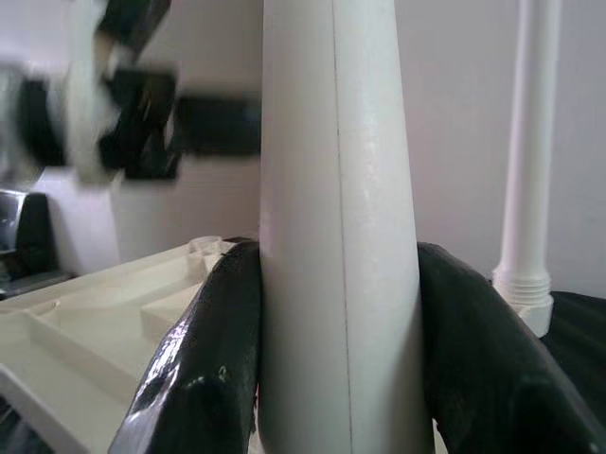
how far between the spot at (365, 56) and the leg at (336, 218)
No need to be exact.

Just about 0.03 m.

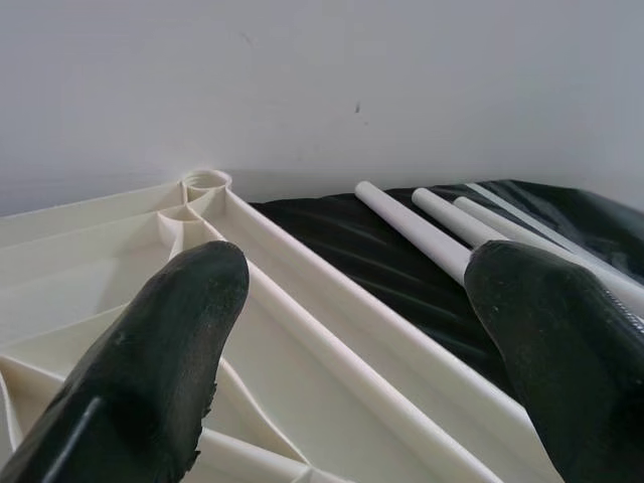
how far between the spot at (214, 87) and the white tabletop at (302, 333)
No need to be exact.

Just about 0.29 m.

